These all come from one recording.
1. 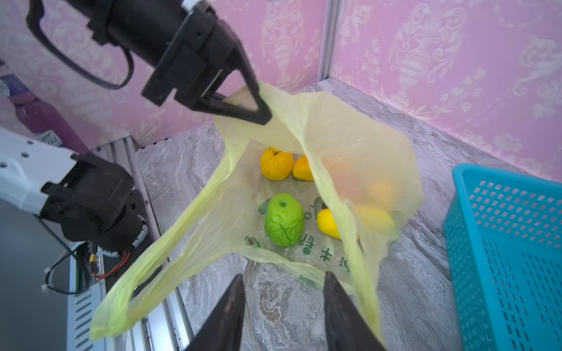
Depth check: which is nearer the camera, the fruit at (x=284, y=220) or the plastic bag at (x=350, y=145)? Looks like the plastic bag.
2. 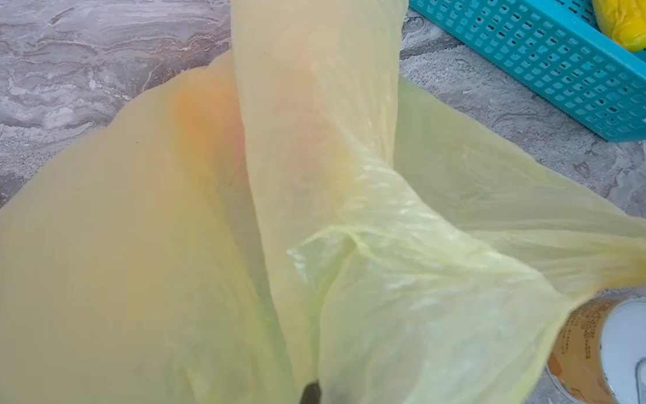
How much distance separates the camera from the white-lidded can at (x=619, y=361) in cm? It's 26 centimetres away.
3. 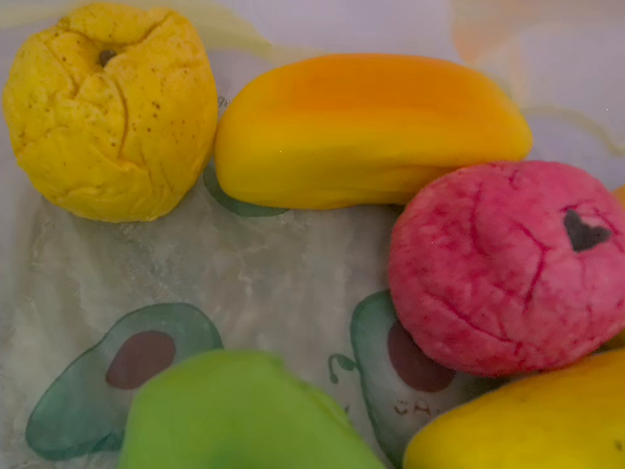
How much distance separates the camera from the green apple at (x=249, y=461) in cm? Maybe 7 centimetres.
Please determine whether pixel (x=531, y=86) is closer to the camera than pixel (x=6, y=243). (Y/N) N
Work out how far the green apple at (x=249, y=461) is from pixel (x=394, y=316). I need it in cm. My estimate is 11 centimetres.
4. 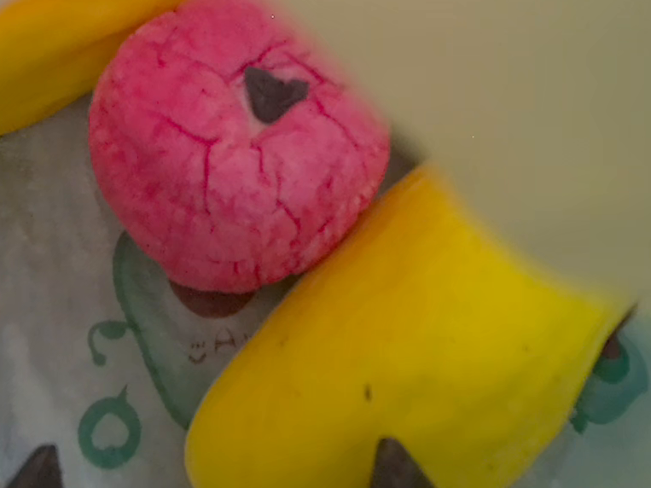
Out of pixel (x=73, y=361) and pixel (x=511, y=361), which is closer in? Pixel (x=511, y=361) is closer.
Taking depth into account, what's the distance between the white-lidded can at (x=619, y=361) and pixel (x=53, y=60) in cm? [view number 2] 48 centimetres or so.
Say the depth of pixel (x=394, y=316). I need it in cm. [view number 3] 18 centimetres, roughly.
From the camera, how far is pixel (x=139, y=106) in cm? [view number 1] Roughly 52 centimetres from the viewpoint.
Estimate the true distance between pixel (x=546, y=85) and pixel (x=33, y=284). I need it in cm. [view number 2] Around 44 centimetres, point to point.
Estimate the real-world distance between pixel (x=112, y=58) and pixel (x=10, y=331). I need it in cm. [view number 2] Around 21 centimetres.
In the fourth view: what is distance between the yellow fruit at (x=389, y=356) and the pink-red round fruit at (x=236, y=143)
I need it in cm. 5 centimetres
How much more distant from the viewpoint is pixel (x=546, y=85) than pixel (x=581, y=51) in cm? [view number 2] About 6 centimetres further away.
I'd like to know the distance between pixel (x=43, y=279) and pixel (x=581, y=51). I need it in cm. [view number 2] I get 42 centimetres.
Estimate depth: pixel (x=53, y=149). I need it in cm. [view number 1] Looks like 23 centimetres.
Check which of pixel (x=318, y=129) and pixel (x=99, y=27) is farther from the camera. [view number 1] That would be pixel (x=318, y=129).
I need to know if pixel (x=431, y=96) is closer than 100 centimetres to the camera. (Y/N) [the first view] Y
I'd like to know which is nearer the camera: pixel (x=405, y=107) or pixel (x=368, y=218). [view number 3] pixel (x=405, y=107)
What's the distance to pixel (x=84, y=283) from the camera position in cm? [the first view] 30 centimetres or so.
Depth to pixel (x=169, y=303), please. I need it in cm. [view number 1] 28 centimetres, roughly.
